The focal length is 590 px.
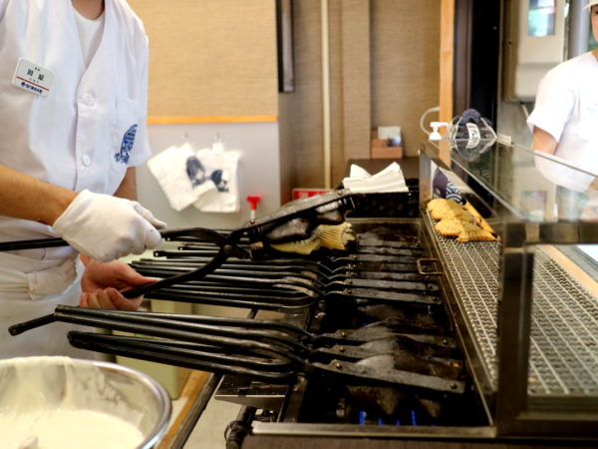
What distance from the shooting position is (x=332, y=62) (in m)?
3.92

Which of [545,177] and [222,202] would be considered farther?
[222,202]

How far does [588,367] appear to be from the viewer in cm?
79

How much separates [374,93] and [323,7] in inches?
25.2

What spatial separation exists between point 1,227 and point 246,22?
2.22 meters

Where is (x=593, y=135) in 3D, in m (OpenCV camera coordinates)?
(1.34, -0.41, 2.69)

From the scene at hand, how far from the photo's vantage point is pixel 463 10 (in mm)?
3082

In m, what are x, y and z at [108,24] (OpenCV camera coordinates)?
(-0.47, -0.50, 1.46)

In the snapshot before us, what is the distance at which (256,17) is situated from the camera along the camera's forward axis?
319 cm

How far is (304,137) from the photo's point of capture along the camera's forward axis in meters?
4.03

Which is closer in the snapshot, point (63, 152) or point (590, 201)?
point (590, 201)

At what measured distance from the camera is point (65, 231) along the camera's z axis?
3.68 feet

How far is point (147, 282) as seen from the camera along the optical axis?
4.26 ft

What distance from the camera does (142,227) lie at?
1.12 meters

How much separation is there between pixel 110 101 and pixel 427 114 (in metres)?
2.77

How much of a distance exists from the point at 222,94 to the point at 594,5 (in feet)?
6.18

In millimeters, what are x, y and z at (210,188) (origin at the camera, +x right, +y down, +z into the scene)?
(-490, -202, 3273)

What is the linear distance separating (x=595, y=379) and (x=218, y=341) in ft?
1.69

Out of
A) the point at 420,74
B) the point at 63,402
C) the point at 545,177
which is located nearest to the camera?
the point at 63,402

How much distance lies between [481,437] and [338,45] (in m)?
3.48

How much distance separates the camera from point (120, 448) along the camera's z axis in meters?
0.70

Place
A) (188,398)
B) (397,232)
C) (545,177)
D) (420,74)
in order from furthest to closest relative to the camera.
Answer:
(420,74) > (188,398) > (397,232) > (545,177)
